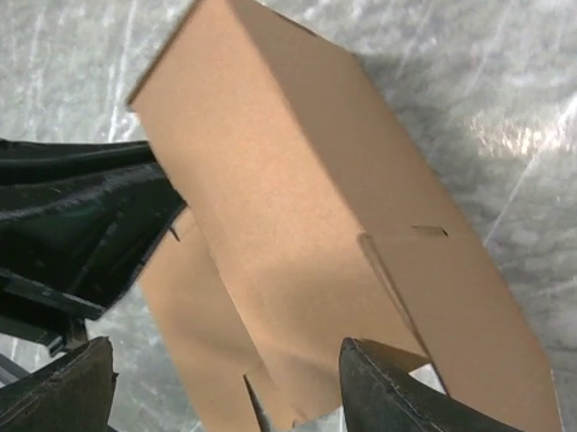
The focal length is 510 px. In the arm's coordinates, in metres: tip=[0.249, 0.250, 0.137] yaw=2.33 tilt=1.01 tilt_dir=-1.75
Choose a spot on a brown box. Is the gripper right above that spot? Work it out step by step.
Brown box: at (331, 235)
Where the gripper would land: (274, 339)
Gap right in the image ≈ 0.021 m
Gap up in the image ≈ 0.034 m
Image right, in the arm's axes = (cos(yaw), sin(yaw)) = (cos(2.33), sin(2.33)) = (-0.688, 0.725)
Image up, in the arm's axes = (-sin(yaw), cos(yaw)) = (-0.725, -0.688)
Move = gap right · image right + gap up · image up = 0.021 · (-0.688, 0.725) + 0.034 · (-0.725, -0.688) = (-0.039, -0.008) m
Goal = tip + move = (0.249, 0.250) + (-0.039, -0.008) = (0.210, 0.242) m
Length of the move = √((-0.039)² + (-0.008)²) = 0.040 m
Lined up (within 0.02 m)? 0.040 ≥ 0.02, so no
